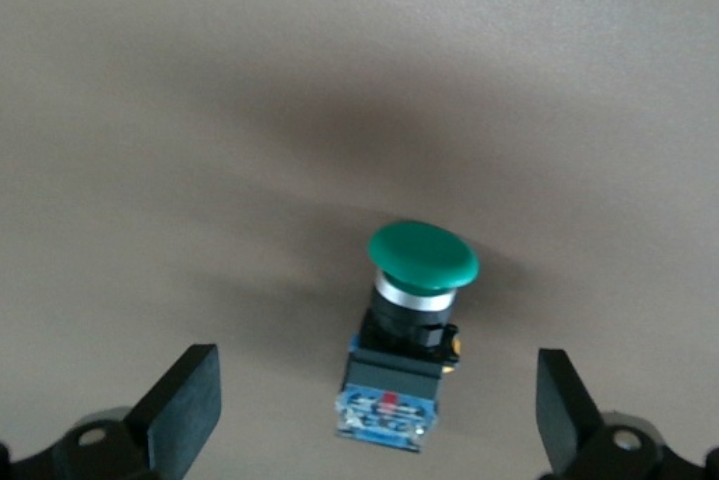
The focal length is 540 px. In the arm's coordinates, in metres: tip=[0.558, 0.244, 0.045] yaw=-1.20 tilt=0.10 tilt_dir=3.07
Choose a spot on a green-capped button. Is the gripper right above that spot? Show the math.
Green-capped button: pixel (411, 344)
Going straight down, the gripper lands at: (389, 323)
Gap right in the image ≈ 0.008 m
Gap up in the image ≈ -0.008 m
Image right, in the arm's axes = (cos(yaw), sin(yaw)) = (cos(-1.20), sin(-1.20)) = (0.362, -0.932)
Image up, in the arm's axes = (-sin(yaw), cos(yaw)) = (0.932, 0.362)
Move = gap right * image right + gap up * image up = 0.008 * (0.362, -0.932) + (-0.008) * (0.932, 0.362) = (-0.005, -0.010) m
Target = tip + move = (0.558, 0.244) + (-0.005, -0.010) = (0.553, 0.234) m
Length of the move = sqrt((-0.005)^2 + (-0.010)^2) = 0.011 m
Lined up (within 0.02 m)? 0.011 < 0.02, so yes
